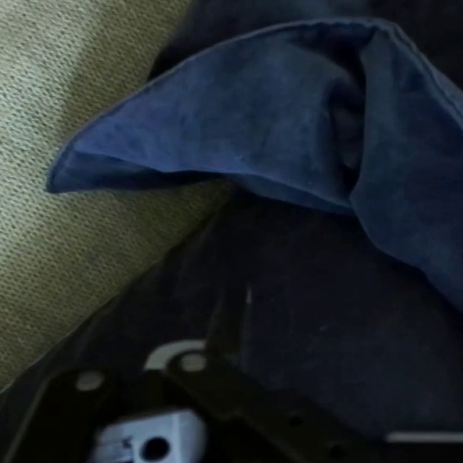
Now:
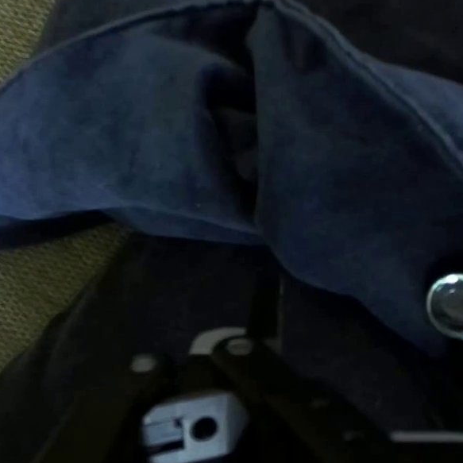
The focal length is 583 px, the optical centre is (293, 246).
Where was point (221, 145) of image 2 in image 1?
[333, 138]
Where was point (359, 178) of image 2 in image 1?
[438, 179]
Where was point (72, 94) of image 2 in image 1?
[223, 85]
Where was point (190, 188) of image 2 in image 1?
[304, 168]
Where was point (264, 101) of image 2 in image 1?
[372, 109]
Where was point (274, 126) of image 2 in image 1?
[377, 130]
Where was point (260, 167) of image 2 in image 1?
[361, 160]
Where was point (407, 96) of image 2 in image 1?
out of view
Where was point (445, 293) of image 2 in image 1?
out of view
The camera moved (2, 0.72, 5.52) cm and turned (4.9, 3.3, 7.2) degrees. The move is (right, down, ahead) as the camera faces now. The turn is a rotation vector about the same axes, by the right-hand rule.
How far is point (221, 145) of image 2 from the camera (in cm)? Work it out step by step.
Same point in image 1: (333, 138)
Lens distortion: small
Without the rotation = (333, 138) rotated by (-4.9, -3.3, -7.2) degrees = (289, 187)
Shift in x = 289 − 221 = 68 px
Pixels from centre = 289 − 293 = -4 px
Depth = (focal length × move right − pixels from centre × move ahead) / shift = (583 × 2 − (-4) × 5.52) / 68 = (1166 − (-22.08)) / 68 = 1188.08 / 68 = 17.5 cm
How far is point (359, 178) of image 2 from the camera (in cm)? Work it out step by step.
Same point in image 1: (438, 179)
Lens distortion: small
Without the rotation = (438, 179) rotated by (-4.9, -3.3, -7.2) degrees = (396, 214)
Shift in x = 396 − 359 = 37 px
Pixels from centre = 396 − 293 = 103 px
Depth = (focal length × move right − pixels from centre × move ahead) / shift = (583 × 2 − 103 × 5.52) / 37 = (1166 − 568.56) / 37 = 597.44 / 37 = 16.1 cm
